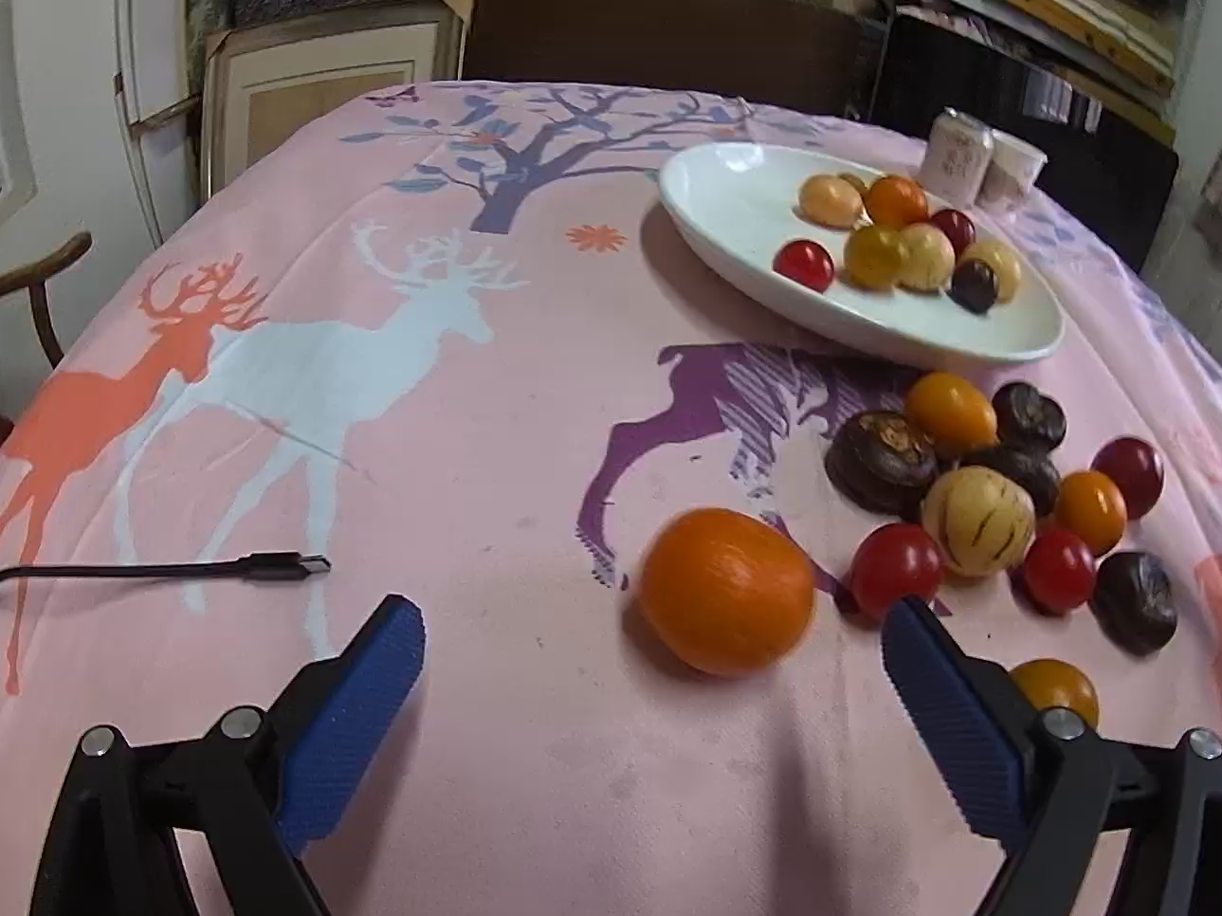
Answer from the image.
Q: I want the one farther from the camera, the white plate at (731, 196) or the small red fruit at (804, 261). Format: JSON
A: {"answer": "white plate"}
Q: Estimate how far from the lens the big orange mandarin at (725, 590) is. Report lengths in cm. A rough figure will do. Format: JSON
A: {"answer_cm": 13}
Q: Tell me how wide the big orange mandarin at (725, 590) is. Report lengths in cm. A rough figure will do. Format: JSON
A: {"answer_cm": 4}
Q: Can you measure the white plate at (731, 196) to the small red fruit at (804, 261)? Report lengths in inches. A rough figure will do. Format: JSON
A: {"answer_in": 5}
